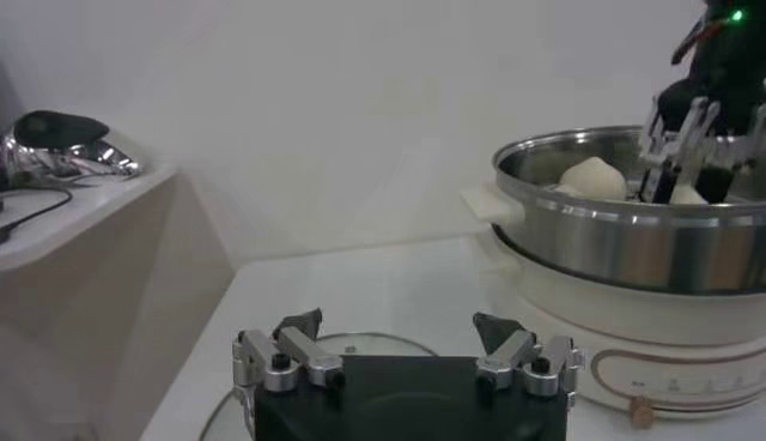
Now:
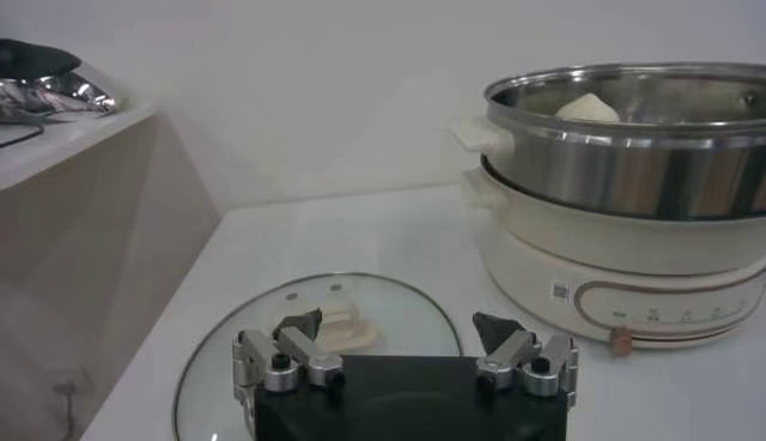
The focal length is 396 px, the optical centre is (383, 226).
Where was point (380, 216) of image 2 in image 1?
[391, 270]
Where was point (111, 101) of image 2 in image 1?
[135, 164]
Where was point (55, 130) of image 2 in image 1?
[82, 195]
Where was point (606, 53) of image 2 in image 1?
[607, 110]
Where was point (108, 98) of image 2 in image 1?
[131, 162]
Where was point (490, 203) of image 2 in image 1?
[502, 268]
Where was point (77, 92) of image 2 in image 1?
[102, 157]
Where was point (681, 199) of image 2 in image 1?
[691, 274]
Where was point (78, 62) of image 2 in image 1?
[106, 130]
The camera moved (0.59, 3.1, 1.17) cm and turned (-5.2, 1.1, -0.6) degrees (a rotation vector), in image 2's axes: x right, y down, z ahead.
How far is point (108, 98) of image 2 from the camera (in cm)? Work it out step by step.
Same point in image 1: (131, 162)
Lens distortion: small
Corrected for the turn = (131, 162) rotated by (5.2, -1.1, 0.6) degrees = (116, 121)
Disparity in y = 121 - 98 = 23 px
Pixels from centre = 121 - 226 = -105 px
Depth = (focal length × move down - pixels from centre × move ahead) / disparity = (396 × 3.1 - (-105) × 1.17) / 23 = (1227.6 - (-122.85)) / 23 = 1350.45 / 23 = 58.7 cm
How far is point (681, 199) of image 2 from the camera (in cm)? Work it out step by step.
Same point in image 1: (691, 274)
Lens distortion: small
Corrected for the turn = (691, 274) rotated by (5.2, -1.1, 0.6) degrees = (677, 241)
Disparity in y = 241 - 199 = 42 px
Pixels from centre = 241 - 226 = 15 px
Depth = (focal length × move down - pixels from centre × move ahead) / disparity = (396 × 3.1 - 15 × 1.17) / 42 = (1227.6 - 17.55) / 42 = 1210.05 / 42 = 28.8 cm
